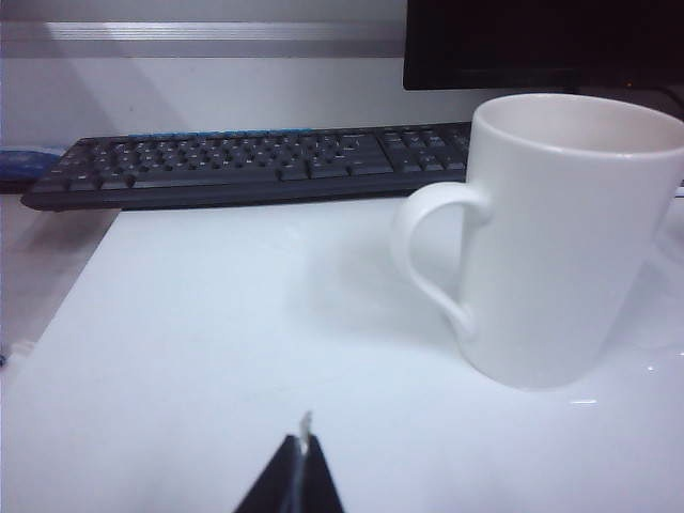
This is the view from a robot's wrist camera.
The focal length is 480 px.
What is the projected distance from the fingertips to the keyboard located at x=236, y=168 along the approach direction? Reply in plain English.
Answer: 327mm from the fingertips.
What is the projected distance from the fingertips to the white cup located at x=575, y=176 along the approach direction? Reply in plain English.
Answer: 101mm from the fingertips.
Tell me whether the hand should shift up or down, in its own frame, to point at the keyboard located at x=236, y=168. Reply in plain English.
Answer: Go down.
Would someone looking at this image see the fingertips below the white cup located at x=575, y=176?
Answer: Yes.
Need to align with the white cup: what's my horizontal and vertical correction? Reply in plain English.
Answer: It needs 88mm right and 21mm up.
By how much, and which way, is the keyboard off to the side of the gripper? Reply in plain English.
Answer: 90mm left, roughly.
